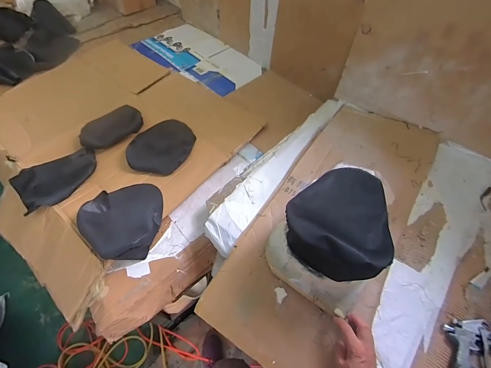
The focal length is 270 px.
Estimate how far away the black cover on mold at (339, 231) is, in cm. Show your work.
Edge pixels: (340, 167), (339, 281)
Real size ≈ 26.8 cm
Size in pixels = sqrt((340 - 339)^2 + (281 - 167)^2) = 114 px
Distance from the camera = focal length * real size / size in pixels = 270 * 26.8 / 114 = 63.5 cm
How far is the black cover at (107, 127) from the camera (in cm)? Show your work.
Edge pixels: (80, 144), (141, 114)
Real size ≈ 27.0 cm
Size in pixels = sqrt((141 - 80)^2 + (144 - 114)^2) = 68 px
Distance from the camera = focal length * real size / size in pixels = 270 * 27.0 / 68 = 107.2 cm
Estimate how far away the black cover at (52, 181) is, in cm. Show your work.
Edge pixels: (15, 191), (96, 162)
Real size ≈ 31.0 cm
Size in pixels = sqrt((96 - 15)^2 + (191 - 162)^2) = 86 px
Distance from the camera = focal length * real size / size in pixels = 270 * 31.0 / 86 = 97.3 cm
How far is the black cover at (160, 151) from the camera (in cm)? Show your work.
Edge pixels: (126, 147), (193, 147)
Real size ≈ 26.3 cm
Size in pixels = 193 - 126 = 67 px
Distance from the camera = focal length * real size / size in pixels = 270 * 26.3 / 67 = 106.0 cm
